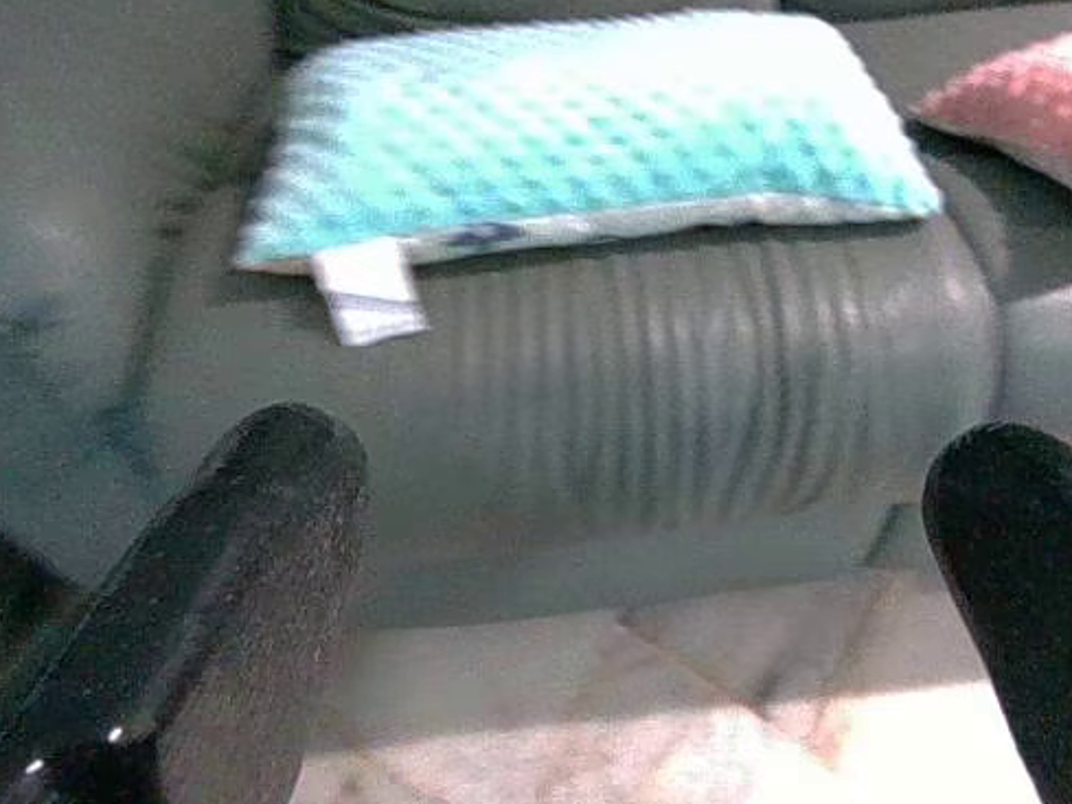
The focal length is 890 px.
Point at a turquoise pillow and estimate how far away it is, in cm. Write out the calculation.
Position in the image: (577, 125)
Opposite edges: (246, 219), (870, 77)
Apparent span = √((870 - 246)² + (219 - 77)²) = 640 px
Real span ≈ 41.6 cm
Distance from the camera = focal length × real span / apparent span = 890 × 41.6 / 640 = 57.9 cm
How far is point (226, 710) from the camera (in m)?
0.063
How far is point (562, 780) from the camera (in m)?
0.797
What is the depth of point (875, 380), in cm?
55.2
